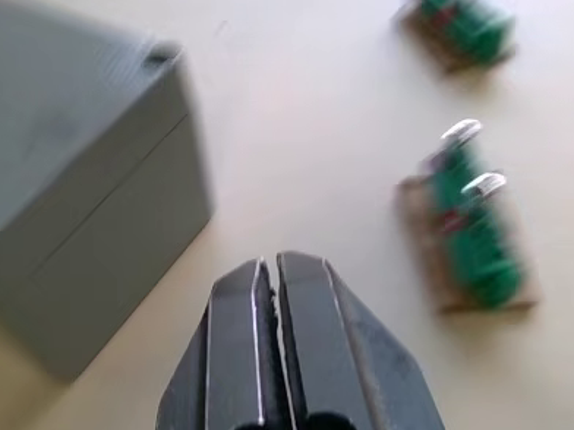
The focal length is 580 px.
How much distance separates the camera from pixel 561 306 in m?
0.146

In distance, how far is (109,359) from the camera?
14.3 cm

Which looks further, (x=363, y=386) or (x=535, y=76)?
(x=535, y=76)

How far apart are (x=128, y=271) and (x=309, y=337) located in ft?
0.270

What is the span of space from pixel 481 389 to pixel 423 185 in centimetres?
6.2

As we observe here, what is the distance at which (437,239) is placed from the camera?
0.520 ft

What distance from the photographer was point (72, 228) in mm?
118

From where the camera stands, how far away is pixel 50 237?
113 millimetres

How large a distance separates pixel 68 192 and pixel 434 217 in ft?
0.319

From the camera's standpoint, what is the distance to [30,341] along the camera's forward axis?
0.119m

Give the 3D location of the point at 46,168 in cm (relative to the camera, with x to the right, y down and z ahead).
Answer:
(-4.7, -0.9, 10.8)

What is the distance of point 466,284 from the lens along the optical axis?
14.3cm

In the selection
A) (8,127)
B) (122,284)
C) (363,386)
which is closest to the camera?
(363,386)

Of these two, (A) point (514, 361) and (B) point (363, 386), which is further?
(A) point (514, 361)

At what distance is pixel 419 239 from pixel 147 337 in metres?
0.078

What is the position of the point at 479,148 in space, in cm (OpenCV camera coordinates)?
(5.9, -2.0, 18.3)

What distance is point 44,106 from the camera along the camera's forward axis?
0.119 metres

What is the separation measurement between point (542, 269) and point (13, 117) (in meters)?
0.133

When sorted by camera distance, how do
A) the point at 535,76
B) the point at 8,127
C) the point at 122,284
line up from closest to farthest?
the point at 8,127, the point at 122,284, the point at 535,76

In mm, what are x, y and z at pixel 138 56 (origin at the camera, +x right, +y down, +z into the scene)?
(-33, -35, 127)

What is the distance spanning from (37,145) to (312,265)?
63mm

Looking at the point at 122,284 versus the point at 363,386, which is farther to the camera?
the point at 122,284

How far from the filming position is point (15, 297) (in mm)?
110
